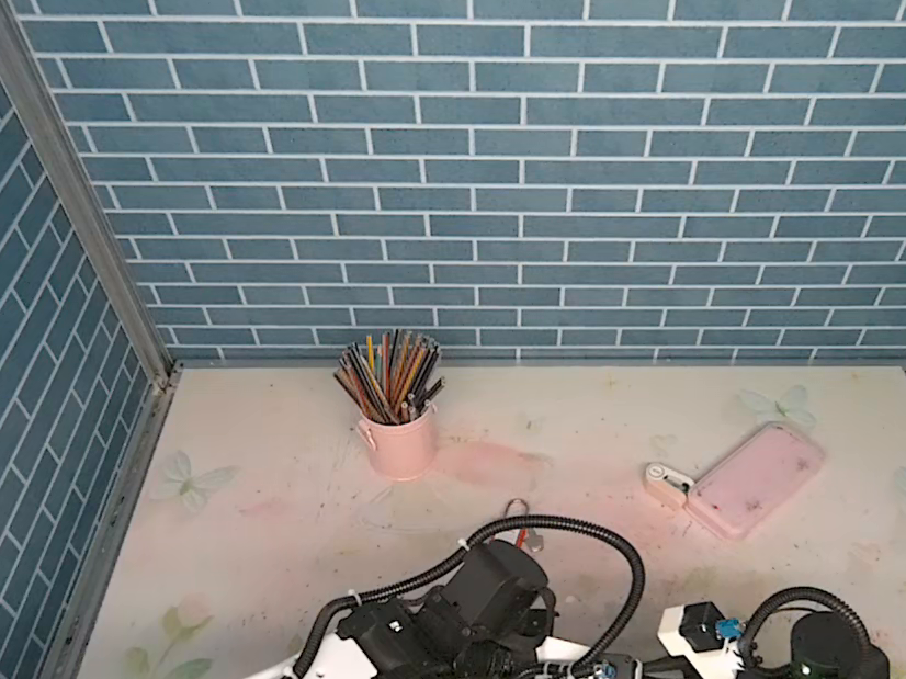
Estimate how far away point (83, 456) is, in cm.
106.4
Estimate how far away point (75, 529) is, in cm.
104.2
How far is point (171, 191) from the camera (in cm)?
103.7
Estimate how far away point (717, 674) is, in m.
0.673
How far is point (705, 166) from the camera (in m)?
1.016
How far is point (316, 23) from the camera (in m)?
0.884
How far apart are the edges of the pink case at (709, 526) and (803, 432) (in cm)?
20.9
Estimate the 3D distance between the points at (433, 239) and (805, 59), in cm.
50.3
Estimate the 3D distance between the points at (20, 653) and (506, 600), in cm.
65.1
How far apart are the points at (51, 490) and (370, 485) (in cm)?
38.5
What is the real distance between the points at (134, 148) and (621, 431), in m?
0.730
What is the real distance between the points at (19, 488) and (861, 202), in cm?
109.5
